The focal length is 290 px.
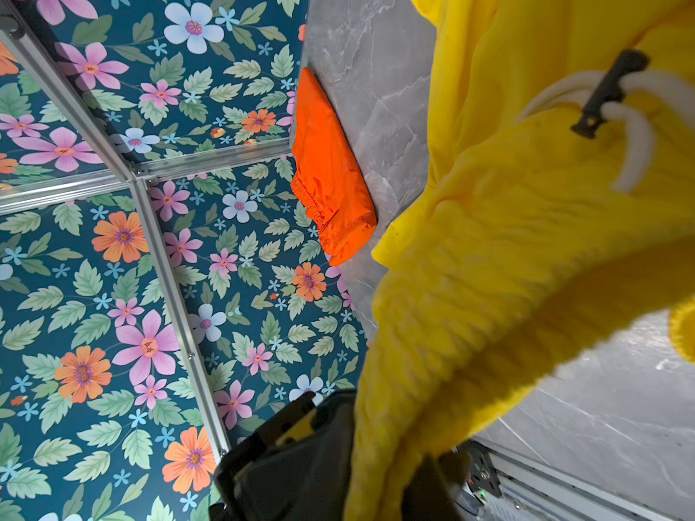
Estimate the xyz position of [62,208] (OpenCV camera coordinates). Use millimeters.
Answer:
(-647, -114, 728)

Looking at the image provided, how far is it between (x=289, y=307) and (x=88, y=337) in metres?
0.424

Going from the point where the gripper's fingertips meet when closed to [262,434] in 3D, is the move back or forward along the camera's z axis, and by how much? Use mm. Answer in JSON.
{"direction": "forward", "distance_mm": 69}

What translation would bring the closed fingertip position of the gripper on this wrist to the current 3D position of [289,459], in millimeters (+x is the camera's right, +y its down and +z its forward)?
(-31, 29, 29)

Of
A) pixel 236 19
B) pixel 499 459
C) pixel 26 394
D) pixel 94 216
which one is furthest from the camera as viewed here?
pixel 94 216

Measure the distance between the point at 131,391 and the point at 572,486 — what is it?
0.807m

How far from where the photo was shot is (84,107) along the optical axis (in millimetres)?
542

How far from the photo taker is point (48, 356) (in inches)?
26.19

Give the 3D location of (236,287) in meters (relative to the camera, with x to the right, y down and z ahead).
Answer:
(-0.284, 0.065, 0.792)

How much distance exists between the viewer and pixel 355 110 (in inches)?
18.00

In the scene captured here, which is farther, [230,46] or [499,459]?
[230,46]

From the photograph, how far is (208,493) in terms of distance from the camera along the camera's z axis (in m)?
0.070

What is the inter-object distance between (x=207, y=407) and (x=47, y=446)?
0.280 m

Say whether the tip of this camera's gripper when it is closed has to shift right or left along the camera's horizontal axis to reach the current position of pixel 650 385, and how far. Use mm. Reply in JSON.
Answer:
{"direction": "right", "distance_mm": 223}

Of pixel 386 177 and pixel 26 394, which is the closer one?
pixel 386 177

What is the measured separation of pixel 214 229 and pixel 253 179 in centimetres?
17.6

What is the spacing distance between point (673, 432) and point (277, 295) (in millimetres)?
751

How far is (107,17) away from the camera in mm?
450

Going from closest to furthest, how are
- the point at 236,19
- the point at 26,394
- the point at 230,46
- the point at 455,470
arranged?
the point at 455,470 → the point at 236,19 → the point at 230,46 → the point at 26,394

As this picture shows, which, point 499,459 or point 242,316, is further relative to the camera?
point 242,316

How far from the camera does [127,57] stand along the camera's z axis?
1.679 ft

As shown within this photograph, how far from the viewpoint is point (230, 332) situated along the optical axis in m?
0.765

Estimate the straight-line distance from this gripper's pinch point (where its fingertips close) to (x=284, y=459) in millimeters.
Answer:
53

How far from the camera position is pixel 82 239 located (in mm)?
724

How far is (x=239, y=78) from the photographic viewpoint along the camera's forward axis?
24.50 inches

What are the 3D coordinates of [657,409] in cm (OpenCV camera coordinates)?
(23.7, 10.7, 20.4)

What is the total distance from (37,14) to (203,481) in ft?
2.050
